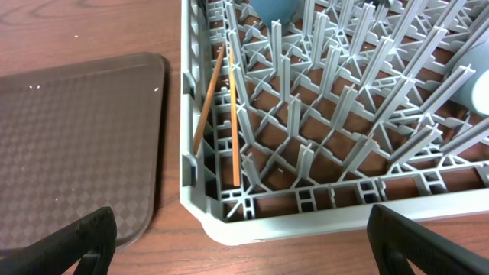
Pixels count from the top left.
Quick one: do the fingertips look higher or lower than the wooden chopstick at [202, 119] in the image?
Lower.
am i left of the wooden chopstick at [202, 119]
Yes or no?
No.
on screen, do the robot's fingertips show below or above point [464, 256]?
Above.
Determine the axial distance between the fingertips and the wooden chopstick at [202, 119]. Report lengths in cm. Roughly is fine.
18
